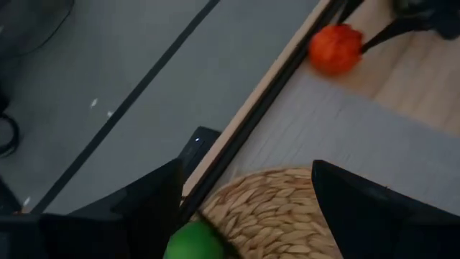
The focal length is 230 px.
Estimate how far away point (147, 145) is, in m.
1.370
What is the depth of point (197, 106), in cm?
138.9
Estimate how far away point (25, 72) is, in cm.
181.5
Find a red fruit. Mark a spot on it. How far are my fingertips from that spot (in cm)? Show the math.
Where the fingertips would meet: at (253, 172), depth ≈ 11.0 cm
Red fruit: at (336, 43), depth ≈ 34.6 cm
Forward = object depth - fingertip depth = 34.6 - 11.0 = 23.6 cm
Right of the fingertips ≈ 14.6 cm
Down from the fingertips ≈ -15.1 cm
Total distance = √(forward² + right² + down²) = √(23.6² + 14.6² + (-15.1)²) = 31.6 cm
